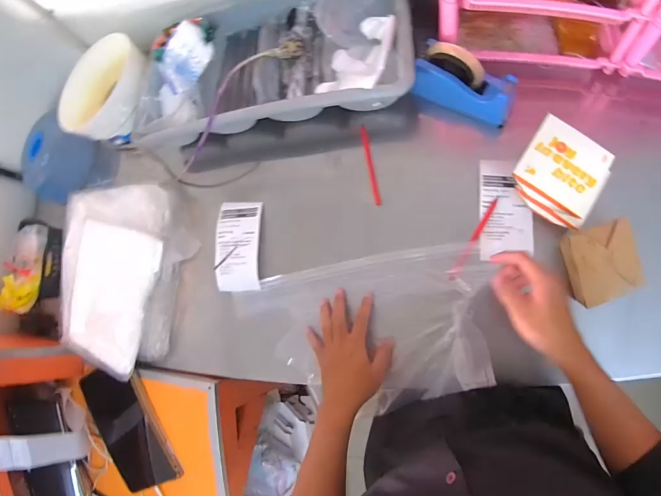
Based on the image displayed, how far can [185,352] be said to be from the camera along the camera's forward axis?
65.8 centimetres

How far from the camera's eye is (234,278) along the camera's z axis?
647 millimetres

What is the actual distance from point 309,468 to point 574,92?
0.750 meters

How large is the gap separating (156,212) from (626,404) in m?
0.778

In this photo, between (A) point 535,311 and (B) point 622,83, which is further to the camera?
(B) point 622,83

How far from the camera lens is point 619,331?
47.6 cm

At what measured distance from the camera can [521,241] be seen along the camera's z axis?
520 mm

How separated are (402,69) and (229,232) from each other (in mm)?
379

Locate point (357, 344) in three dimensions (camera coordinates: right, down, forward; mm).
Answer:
(36, 134, 536)

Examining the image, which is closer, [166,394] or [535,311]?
[535,311]

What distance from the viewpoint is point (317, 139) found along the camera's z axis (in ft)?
2.338

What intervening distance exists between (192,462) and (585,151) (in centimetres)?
80.8

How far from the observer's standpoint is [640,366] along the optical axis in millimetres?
440

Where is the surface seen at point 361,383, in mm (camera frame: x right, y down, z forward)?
(37, 178, 500)

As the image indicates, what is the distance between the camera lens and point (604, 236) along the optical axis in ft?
1.405

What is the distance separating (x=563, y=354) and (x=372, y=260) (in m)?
0.322

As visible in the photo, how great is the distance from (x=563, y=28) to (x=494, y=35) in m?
0.129

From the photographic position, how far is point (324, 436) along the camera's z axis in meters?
0.442

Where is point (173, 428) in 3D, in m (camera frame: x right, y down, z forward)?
(-0.305, 0.321, 0.635)

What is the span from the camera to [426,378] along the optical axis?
53.4cm
